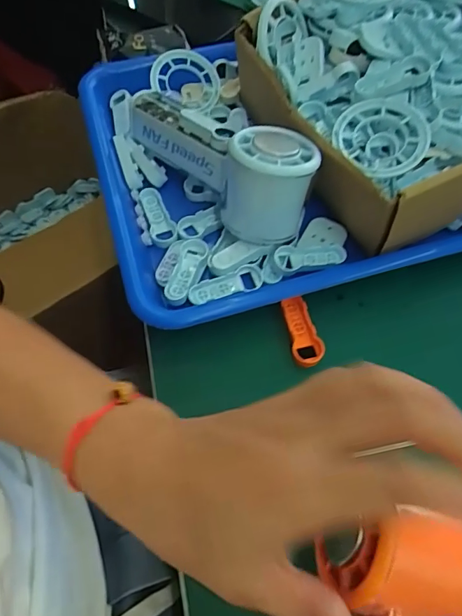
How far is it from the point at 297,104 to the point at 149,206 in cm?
12.9

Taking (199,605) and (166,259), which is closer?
(199,605)

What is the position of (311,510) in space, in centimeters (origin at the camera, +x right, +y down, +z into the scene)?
(2.7, 6.8, 15.3)

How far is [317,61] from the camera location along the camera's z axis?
0.316 metres

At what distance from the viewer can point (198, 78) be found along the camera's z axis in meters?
0.389

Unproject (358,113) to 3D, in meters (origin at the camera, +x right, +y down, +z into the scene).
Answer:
(0.080, -0.123, 0.285)

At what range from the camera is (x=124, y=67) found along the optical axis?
0.381 metres

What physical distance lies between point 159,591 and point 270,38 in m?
0.384

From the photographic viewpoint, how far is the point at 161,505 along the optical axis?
176 millimetres

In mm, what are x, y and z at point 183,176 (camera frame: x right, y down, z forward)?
(-36, -100, 345)

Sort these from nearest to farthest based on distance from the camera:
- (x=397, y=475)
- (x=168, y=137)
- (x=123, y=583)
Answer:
(x=397, y=475), (x=123, y=583), (x=168, y=137)

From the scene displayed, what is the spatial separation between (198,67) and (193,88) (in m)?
0.017

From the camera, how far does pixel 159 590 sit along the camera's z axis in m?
0.294

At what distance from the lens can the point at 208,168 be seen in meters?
0.311

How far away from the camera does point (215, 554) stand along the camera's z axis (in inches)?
6.50

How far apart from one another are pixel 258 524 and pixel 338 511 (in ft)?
0.091

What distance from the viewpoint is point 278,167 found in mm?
263

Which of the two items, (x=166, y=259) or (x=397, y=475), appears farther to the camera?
(x=166, y=259)

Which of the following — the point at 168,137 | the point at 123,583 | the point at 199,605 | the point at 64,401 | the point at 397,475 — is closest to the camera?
the point at 397,475

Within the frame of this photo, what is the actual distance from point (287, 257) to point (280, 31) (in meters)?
0.163

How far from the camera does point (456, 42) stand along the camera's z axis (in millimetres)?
301

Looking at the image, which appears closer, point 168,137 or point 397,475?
point 397,475

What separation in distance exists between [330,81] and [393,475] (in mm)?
258
